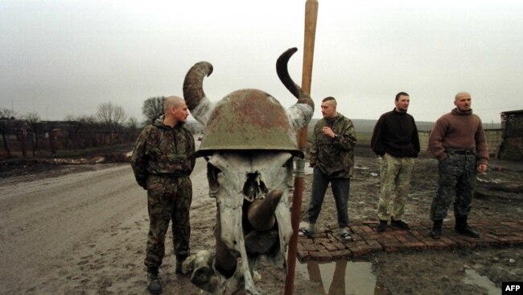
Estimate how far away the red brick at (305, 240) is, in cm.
516.2
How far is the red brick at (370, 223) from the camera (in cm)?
594.1
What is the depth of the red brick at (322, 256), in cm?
453.5
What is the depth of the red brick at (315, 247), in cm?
486.7
